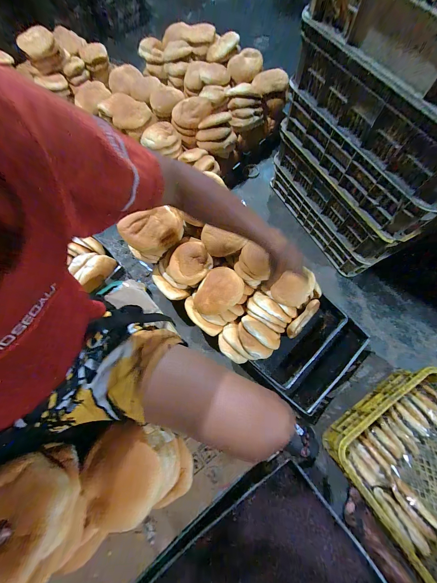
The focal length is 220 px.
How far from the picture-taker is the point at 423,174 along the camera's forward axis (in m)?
0.512

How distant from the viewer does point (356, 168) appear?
64.5 cm

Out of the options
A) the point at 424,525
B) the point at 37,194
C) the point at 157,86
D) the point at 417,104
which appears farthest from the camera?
the point at 157,86

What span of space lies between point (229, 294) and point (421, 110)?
23.75 inches

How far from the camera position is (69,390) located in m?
0.374

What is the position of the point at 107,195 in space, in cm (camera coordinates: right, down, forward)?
(-11.9, -10.3, 23.3)

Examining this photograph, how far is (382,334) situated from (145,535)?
0.957 meters

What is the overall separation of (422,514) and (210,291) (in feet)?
2.859

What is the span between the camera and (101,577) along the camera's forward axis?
42.0 cm

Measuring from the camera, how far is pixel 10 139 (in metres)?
0.139

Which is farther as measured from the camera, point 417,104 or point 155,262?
point 155,262

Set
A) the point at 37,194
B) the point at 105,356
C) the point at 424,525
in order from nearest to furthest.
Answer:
the point at 37,194 → the point at 105,356 → the point at 424,525

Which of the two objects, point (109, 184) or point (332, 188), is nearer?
point (109, 184)

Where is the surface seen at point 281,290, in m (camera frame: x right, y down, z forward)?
(0.212, -0.004, 0.730)

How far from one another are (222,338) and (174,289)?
9.42 inches

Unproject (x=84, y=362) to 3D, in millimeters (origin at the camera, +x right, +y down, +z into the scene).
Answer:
(-232, 122, 377)

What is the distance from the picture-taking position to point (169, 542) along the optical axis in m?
0.446

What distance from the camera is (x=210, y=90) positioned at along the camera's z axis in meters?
1.002

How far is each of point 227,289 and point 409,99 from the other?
0.600 m

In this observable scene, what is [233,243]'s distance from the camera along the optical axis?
692mm

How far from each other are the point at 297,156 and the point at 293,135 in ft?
0.247

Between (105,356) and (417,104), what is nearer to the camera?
(105,356)

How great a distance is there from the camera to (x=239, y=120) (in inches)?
39.28
